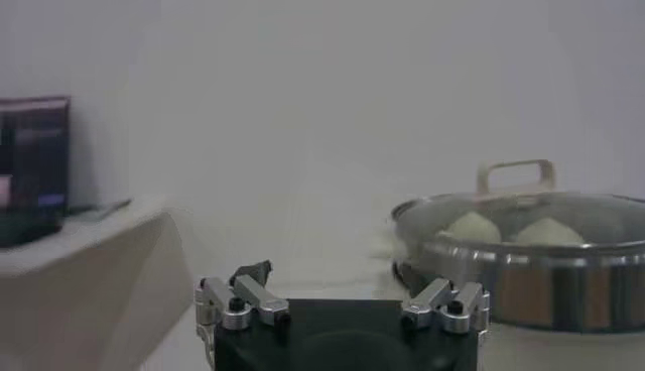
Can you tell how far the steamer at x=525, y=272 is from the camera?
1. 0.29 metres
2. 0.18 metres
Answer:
1
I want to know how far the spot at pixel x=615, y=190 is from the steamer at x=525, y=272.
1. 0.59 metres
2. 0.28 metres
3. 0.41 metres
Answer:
1
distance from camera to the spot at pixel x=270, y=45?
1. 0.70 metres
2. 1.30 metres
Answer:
1
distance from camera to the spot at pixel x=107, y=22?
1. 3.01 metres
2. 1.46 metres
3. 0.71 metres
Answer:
3
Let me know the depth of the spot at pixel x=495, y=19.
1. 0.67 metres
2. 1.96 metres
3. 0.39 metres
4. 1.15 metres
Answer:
1
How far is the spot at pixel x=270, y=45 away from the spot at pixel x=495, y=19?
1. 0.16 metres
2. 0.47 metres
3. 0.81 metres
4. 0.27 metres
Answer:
2
